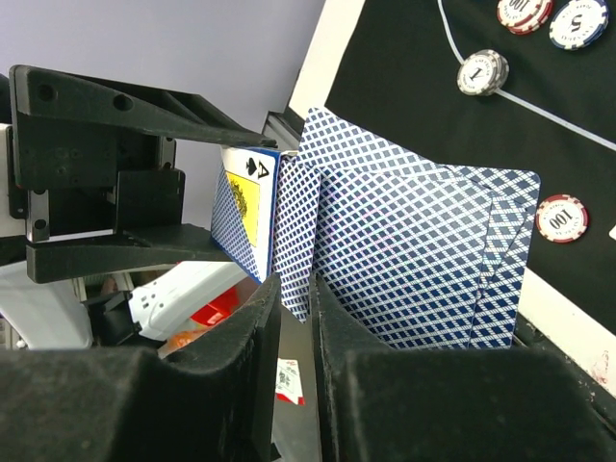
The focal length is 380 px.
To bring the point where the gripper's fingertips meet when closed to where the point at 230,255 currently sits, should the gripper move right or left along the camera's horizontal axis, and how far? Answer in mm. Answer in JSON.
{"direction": "left", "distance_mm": 40}

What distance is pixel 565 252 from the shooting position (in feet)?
1.09

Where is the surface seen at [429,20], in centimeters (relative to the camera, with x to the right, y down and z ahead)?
(13.7, -24.5, 43.1)

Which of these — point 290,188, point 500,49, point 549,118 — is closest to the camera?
point 290,188

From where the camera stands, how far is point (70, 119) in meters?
0.18

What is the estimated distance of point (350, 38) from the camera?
0.53m

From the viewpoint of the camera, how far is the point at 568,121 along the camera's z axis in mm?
326

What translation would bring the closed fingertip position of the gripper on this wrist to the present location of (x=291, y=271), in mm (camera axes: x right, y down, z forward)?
(-2, -3, 13)

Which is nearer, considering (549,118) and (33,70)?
(33,70)

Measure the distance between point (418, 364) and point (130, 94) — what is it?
0.741ft

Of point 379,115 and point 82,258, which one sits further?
point 379,115

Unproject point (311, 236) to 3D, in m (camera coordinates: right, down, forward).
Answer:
(0.000, 0.001, 0.147)

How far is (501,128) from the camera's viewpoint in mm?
372

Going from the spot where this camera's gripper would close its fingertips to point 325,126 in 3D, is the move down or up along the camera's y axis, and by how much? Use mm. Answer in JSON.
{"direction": "up", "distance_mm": 60}

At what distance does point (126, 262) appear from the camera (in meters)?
0.22

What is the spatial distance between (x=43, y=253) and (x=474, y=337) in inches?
8.20

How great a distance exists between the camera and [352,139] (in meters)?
0.14

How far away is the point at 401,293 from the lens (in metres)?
0.12

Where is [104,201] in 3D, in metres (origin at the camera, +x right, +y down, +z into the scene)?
(-0.122, -0.019, 0.222)

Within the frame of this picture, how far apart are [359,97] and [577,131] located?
279mm

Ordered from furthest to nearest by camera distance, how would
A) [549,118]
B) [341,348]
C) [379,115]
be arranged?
1. [379,115]
2. [549,118]
3. [341,348]

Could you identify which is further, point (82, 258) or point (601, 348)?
point (601, 348)

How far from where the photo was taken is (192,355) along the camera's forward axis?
0.07m

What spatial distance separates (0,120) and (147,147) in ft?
0.27

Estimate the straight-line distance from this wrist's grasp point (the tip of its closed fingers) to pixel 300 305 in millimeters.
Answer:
13

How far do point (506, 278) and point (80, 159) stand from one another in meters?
0.21

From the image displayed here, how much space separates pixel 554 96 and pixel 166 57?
505 mm
